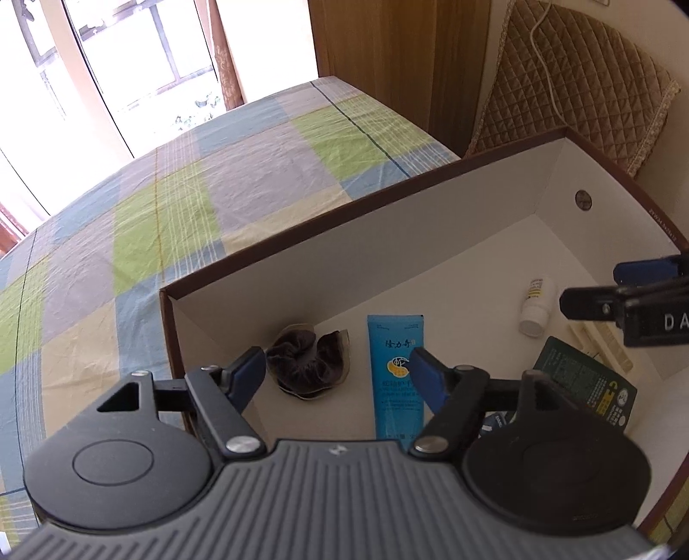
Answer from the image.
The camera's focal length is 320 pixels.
depth gap point x=437, y=38 vs the checked bed sheet at x=172, y=207 (centimetres):
19.6
line length point x=99, y=318 to point x=604, y=222 (centimetres):
52.9
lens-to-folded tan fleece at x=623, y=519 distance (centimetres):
Folded tan fleece not visible.
depth of the container at x=388, y=224 (centimetres):
20.1
